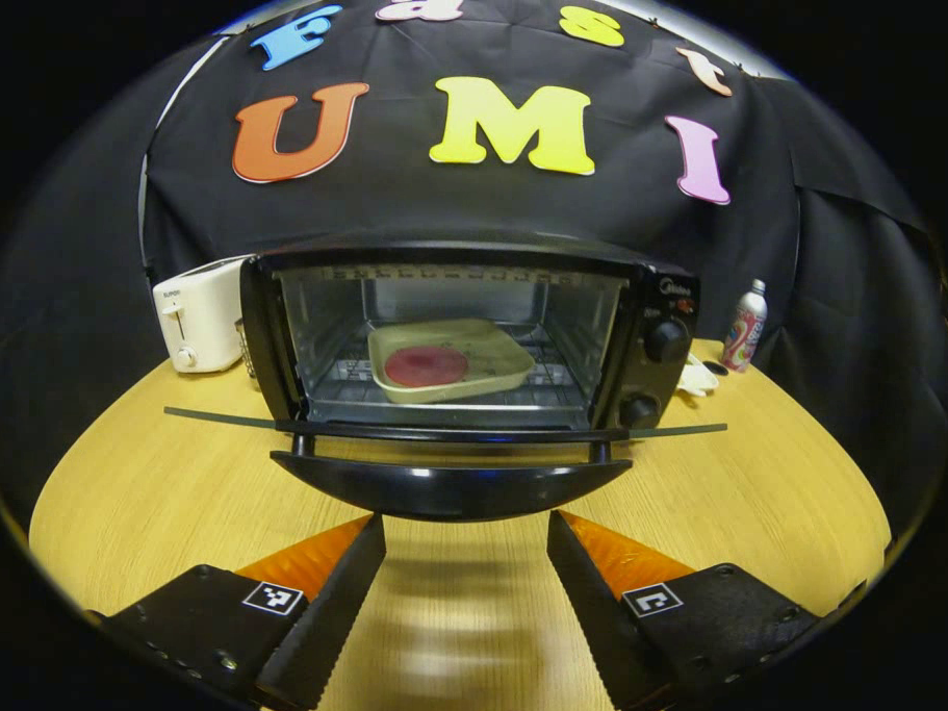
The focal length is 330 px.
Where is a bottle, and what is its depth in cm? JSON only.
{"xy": [749, 321], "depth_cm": 37.9}
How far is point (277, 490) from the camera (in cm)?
21.7
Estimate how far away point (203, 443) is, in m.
0.25
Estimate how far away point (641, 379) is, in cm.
21.7
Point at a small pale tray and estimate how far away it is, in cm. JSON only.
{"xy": [500, 360], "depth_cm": 28.4}
